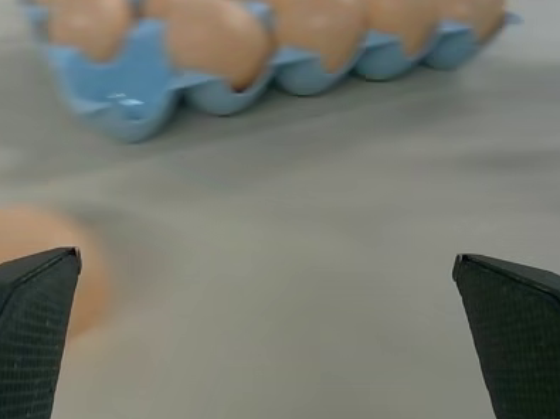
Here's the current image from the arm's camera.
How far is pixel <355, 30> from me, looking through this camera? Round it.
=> 26 cm
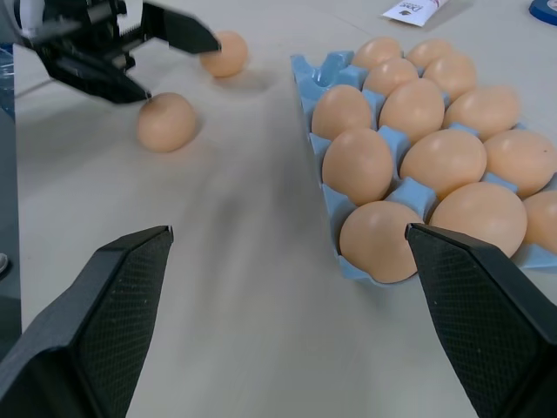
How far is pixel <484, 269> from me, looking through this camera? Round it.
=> 7 cm
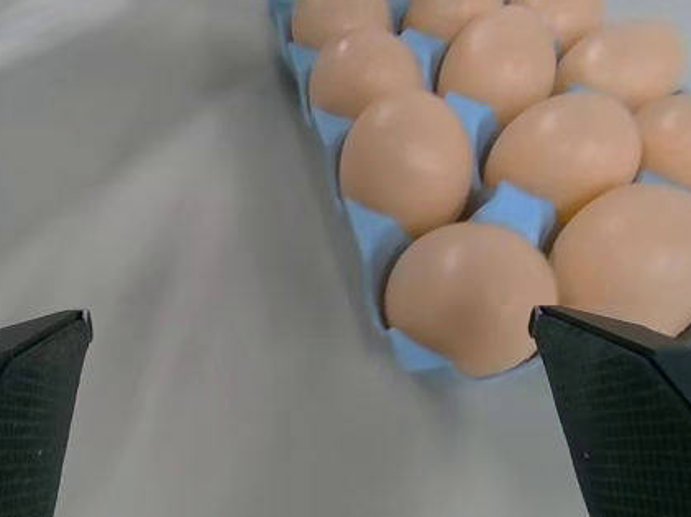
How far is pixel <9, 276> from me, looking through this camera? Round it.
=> 20 cm
